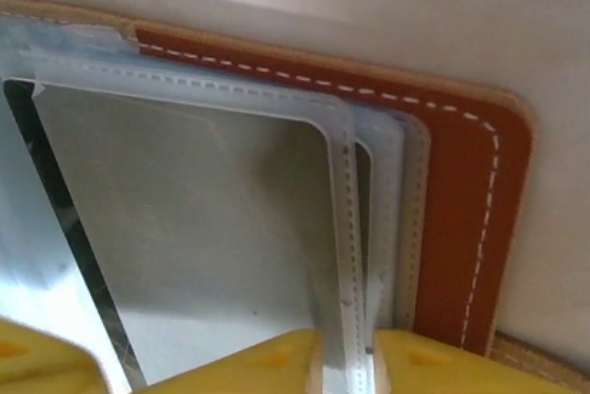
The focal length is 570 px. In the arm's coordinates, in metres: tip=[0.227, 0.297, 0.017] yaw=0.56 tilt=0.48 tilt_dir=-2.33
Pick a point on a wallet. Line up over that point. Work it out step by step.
Wallet: at (166, 197)
Where the gripper would land: (350, 355)
Error right in the picture ≈ -0.030 m
Error up in the picture ≈ 0.025 m
Picture right, in the arm's axes = (cos(yaw), sin(yaw)) = (cos(0.56), sin(0.56)) = (0.847, 0.531)
Picture up, in the arm's axes = (-sin(yaw), cos(yaw)) = (-0.531, 0.847)
Move = error right × picture right + error up × picture up = -0.030 × (0.847, 0.531) + 0.025 × (-0.531, 0.847) = (-0.039, 0.005) m
Target = tip + move = (0.227, 0.297) + (-0.039, 0.005) = (0.188, 0.302) m
Distance to move = √((-0.039)² + 0.005²) = 0.039 m
Already lined up (within 0.02 m)? 0.039 ≥ 0.02, so no
